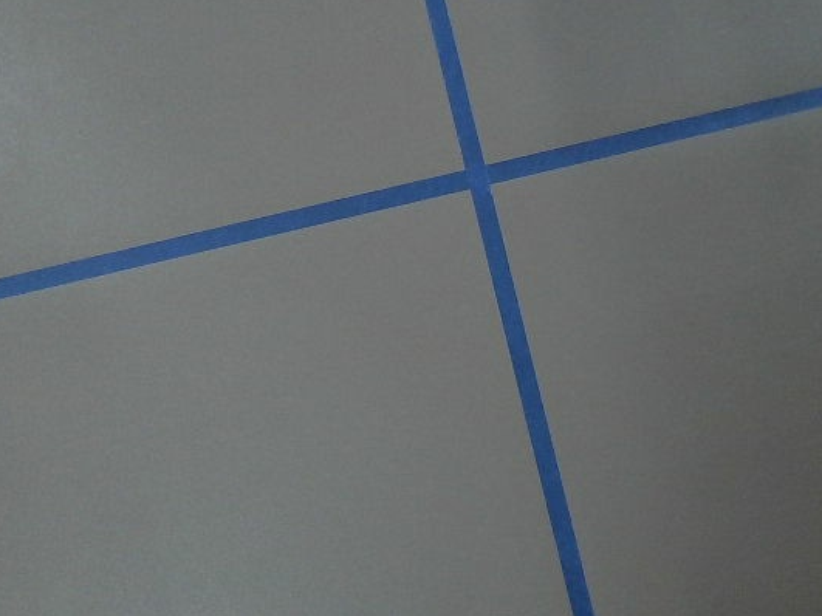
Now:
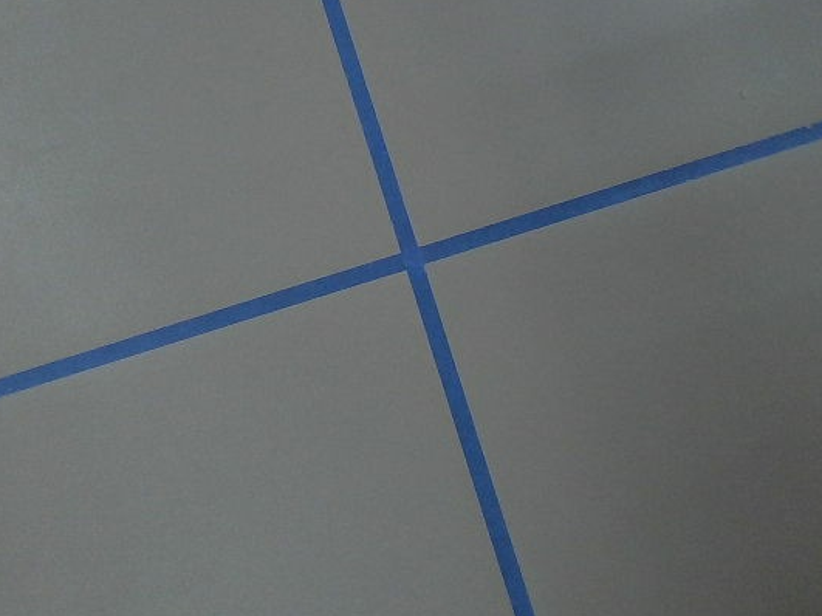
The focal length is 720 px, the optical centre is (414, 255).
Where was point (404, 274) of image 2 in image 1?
[467, 193]
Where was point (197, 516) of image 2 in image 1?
[222, 441]
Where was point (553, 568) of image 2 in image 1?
[608, 523]
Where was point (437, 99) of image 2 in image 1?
out of view
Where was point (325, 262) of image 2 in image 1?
[381, 173]
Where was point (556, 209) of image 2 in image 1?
[643, 133]
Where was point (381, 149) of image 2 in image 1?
[451, 51]
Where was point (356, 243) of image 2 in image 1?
[417, 155]
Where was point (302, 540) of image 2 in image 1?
[337, 475]
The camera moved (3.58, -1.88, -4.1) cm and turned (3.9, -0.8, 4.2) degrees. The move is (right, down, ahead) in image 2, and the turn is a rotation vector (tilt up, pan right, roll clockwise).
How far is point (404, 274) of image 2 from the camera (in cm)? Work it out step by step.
Match in image 1: (467, 193)
Lens distortion: small
Corrected for the turn = (467, 193) rotated by (-3.9, 0.8, -4.2) degrees = (474, 238)
Disparity in x = 474 - 404 = 70 px
Pixels from centre = 474 - 414 = 60 px
Depth = (focal length * move right - pixels from centre * move ahead) / disparity = (720 * 3.58 - 60 * (-4.1)) / 70 = (2577.6 - (-246)) / 70 = 2823.6 / 70 = 40.3 cm
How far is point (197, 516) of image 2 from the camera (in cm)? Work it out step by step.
Match in image 1: (222, 441)
Lens distortion: small
Corrected for the turn = (222, 441) rotated by (-3.9, 0.8, -4.2) degrees = (245, 507)
Disparity in x = 245 - 197 = 48 px
Pixels from centre = 245 - 414 = -169 px
Depth = (focal length * move right - pixels from centre * move ahead) / disparity = (720 * 3.58 - (-169) * (-4.1)) / 48 = (2577.6 - 692.9) / 48 = 1884.7 / 48 = 39.3 cm
